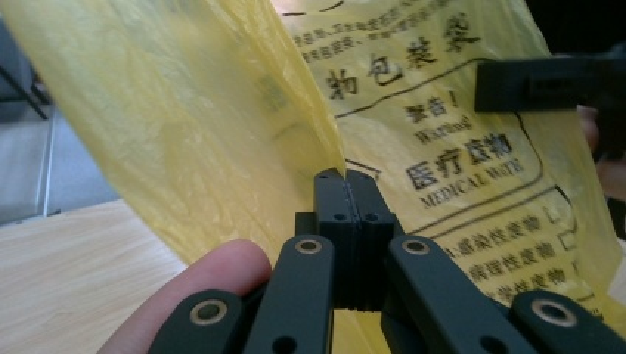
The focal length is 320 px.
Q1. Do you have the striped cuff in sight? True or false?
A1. false

Q2. So how far is the spot at [375, 260] from the spot at [254, 185], in centimetres? Digits only.
A2. 6.8

Q3. Which is closer to where the photo was taken from, the spot at [400, 248] or the spot at [358, 87]?
A3. spot at [400, 248]

Q4. Depth ordering question: the spot at [318, 248] in front of the yellow bag at [222, 126] relative to the camera? True or false?
A4. true

